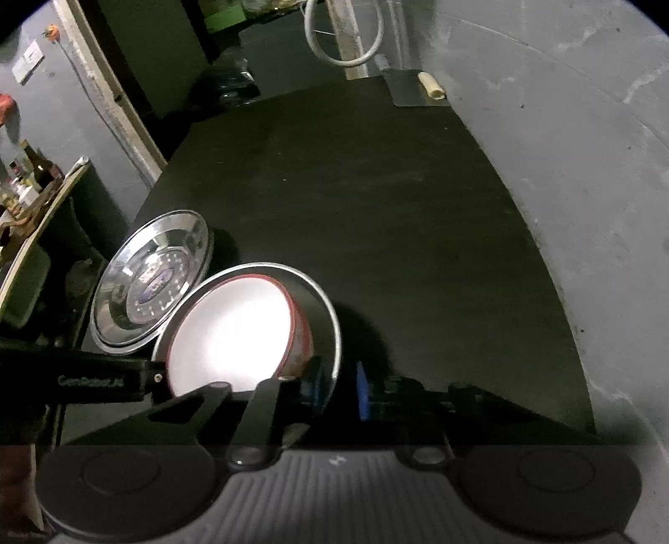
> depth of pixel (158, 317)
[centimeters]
25.6 centimeters
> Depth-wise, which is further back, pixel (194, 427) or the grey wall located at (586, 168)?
the grey wall located at (586, 168)
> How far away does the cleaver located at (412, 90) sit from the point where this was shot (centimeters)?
41.4 centimeters
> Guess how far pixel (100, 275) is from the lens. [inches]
40.4 inches
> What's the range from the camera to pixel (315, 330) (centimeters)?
15.8 centimeters
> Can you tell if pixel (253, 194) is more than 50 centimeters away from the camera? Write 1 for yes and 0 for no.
0
